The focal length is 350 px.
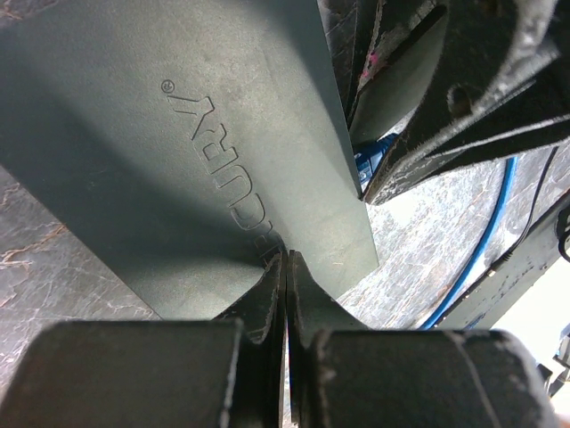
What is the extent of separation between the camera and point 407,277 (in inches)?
10.55

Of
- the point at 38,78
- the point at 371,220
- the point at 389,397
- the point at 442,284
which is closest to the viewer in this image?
the point at 389,397

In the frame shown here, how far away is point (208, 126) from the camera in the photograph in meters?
0.108

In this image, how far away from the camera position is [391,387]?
0.030 m

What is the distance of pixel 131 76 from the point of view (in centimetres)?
9.1

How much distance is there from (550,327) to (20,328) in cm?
74.0

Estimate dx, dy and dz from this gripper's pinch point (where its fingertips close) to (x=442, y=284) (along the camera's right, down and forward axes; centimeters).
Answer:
(13.6, 4.3, 15.7)

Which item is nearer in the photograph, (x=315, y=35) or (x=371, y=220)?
(x=315, y=35)

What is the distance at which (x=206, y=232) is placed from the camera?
12.5 centimetres

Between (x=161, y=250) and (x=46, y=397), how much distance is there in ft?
0.304

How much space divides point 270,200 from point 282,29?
58 millimetres

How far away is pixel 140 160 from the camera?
102 millimetres

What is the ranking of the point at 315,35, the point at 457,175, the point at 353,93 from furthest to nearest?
the point at 457,175 > the point at 353,93 > the point at 315,35

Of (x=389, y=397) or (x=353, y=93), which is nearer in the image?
(x=389, y=397)

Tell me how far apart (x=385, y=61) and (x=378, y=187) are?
47 millimetres

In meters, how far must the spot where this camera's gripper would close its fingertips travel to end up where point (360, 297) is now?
0.116

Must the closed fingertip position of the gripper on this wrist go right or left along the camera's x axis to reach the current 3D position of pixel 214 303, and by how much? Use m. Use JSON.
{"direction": "left", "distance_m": 0.029}

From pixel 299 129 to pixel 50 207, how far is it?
8.1 centimetres

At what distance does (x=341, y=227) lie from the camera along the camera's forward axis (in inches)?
6.36

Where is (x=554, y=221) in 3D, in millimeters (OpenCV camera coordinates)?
(290, 7, 379)

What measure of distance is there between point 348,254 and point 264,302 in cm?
8.9

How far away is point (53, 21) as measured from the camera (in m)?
0.077

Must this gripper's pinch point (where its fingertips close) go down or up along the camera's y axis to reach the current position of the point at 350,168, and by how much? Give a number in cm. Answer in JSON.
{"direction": "up", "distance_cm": 3.8}

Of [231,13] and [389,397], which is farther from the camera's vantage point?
[231,13]

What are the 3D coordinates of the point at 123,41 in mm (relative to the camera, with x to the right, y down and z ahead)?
(-42, -43, 86)

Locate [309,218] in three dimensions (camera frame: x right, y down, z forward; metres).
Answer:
(0.008, 0.001, 0.148)

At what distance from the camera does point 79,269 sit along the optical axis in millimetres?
132
